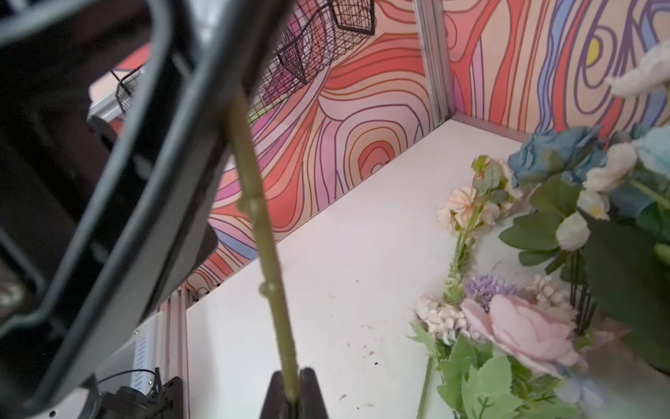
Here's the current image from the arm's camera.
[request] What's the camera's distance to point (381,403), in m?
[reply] 0.357 metres.
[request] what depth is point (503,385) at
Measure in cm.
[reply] 23.4 centimetres.
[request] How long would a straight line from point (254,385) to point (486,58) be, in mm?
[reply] 666 millimetres.
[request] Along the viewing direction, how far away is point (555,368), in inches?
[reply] 9.0 inches.
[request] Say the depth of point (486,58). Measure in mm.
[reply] 589 millimetres.
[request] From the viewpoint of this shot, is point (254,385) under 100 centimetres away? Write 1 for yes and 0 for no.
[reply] 1
